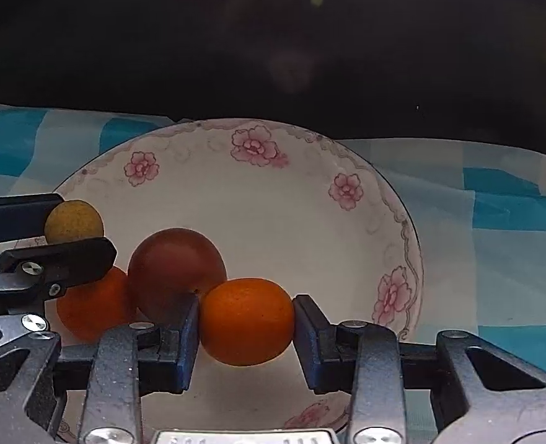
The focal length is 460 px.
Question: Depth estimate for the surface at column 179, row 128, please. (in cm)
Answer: From where the picture was taken, the surface at column 179, row 128 is about 23.9 cm away.

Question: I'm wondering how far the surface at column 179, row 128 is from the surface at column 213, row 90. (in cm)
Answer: distance from the surface at column 213, row 90 to the surface at column 179, row 128 is roughly 3.8 cm

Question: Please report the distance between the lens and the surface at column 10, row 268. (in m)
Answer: The range from the camera to the surface at column 10, row 268 is 0.127 m.

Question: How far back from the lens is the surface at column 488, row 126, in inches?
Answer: The estimated depth of the surface at column 488, row 126 from the camera is 9.5 in.

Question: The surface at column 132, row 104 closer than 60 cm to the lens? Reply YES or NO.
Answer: YES.

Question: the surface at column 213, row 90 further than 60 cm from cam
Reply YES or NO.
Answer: NO.

